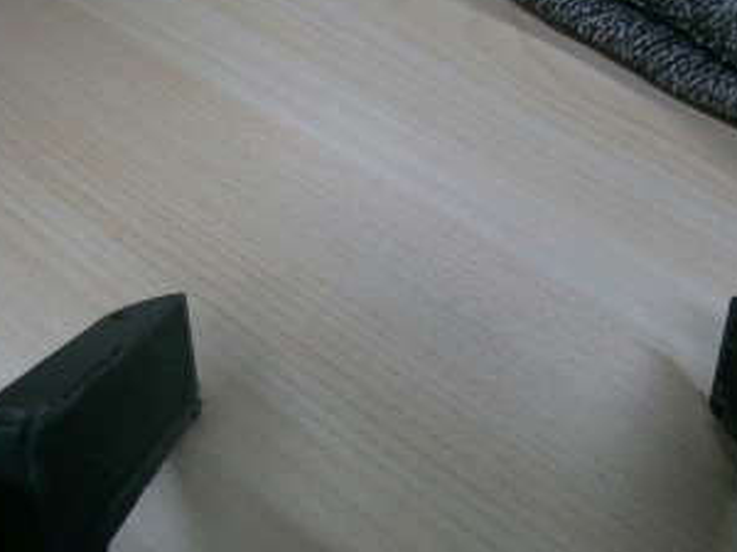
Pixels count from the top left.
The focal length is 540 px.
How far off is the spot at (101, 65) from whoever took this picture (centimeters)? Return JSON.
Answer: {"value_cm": 14.5}
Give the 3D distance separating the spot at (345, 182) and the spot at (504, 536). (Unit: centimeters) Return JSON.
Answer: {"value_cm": 7.9}
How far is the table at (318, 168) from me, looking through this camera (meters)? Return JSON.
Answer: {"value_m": 0.125}
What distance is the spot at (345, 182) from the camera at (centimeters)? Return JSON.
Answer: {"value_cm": 12.2}
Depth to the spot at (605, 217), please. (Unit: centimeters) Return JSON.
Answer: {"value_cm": 11.3}
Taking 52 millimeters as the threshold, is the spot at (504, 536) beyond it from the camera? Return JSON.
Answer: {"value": true}
